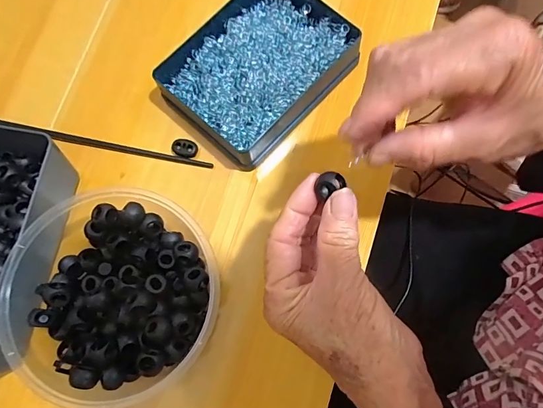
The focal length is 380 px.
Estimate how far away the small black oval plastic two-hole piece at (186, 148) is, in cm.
32.4
